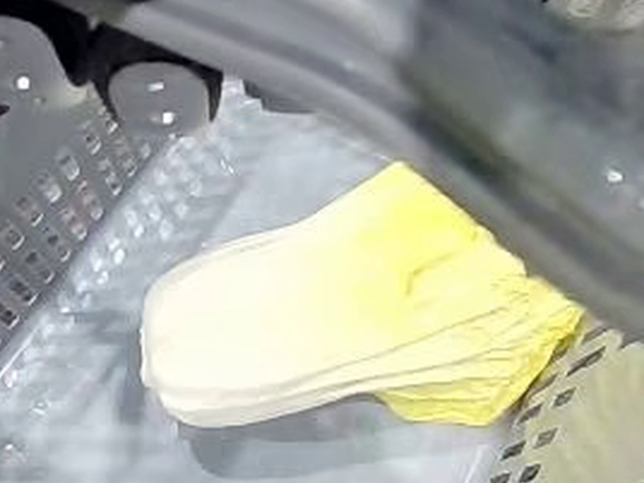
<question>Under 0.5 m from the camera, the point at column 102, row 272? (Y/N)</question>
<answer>Y</answer>
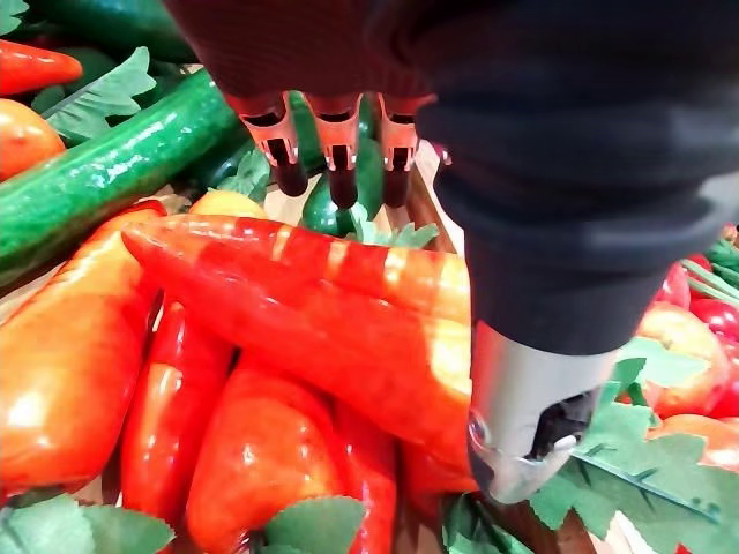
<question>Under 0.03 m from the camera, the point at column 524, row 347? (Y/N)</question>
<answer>N</answer>
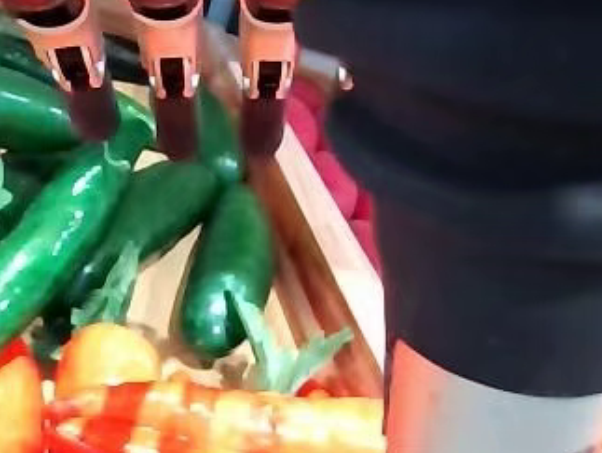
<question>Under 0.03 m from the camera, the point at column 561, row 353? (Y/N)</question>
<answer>N</answer>
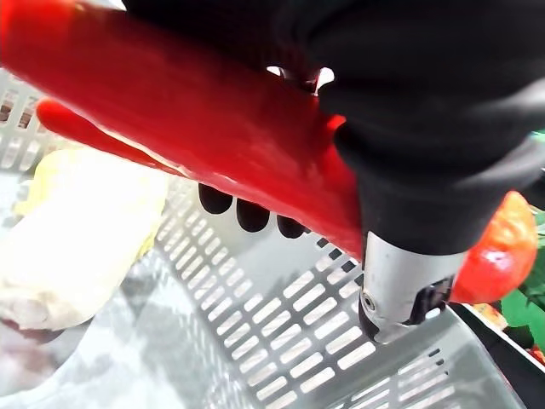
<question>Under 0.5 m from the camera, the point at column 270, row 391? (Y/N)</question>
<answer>Y</answer>
